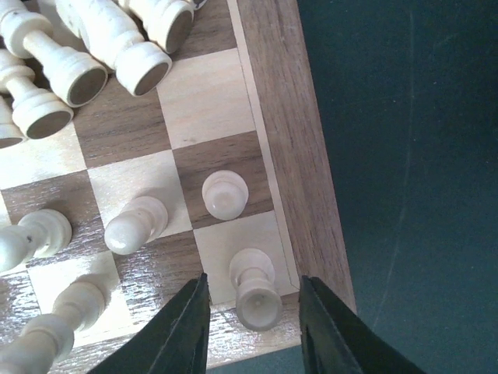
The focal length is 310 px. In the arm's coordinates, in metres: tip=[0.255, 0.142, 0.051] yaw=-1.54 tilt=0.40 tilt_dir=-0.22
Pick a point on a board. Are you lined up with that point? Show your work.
Board: at (288, 117)
Spot straight below the gripper: (254, 294)
Error right in the picture ≈ 0.014 m
Error up in the picture ≈ 0.057 m
Picture right, in the arm's axes = (cos(yaw), sin(yaw)) = (cos(-1.54), sin(-1.54)) = (0.031, -1.000)
Picture up, in the arm's axes = (-sin(yaw), cos(yaw)) = (1.000, 0.031)
Move = error right × picture right + error up × picture up = 0.014 × (0.031, -1.000) + 0.057 × (1.000, 0.031) = (0.057, -0.012) m
Goal = tip + move = (0.255, 0.142) + (0.057, -0.012) = (0.312, 0.130) m
Distance to move = √(0.057² + (-0.012)²) = 0.058 m
Lined up (within 0.02 m)? 0.058 ≥ 0.02, so no
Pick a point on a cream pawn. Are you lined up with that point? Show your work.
Cream pawn: at (257, 290)
Spot straight below the gripper: (254, 294)
Error right in the picture ≈ 0.000 m
Error up in the picture ≈ 0.006 m
Picture right, in the arm's axes = (cos(yaw), sin(yaw)) = (cos(-1.54), sin(-1.54)) = (0.031, -1.000)
Picture up, in the arm's axes = (-sin(yaw), cos(yaw)) = (1.000, 0.031)
Move = error right × picture right + error up × picture up = 0.000 × (0.031, -1.000) + 0.006 × (1.000, 0.031) = (0.006, 0.000) m
Goal = tip + move = (0.255, 0.142) + (0.006, 0.000) = (0.261, 0.142) m
Distance to move = √(0.006² + 0.000²) = 0.006 m
Lined up (within 0.02 m)? 0.006 < 0.02, so yes
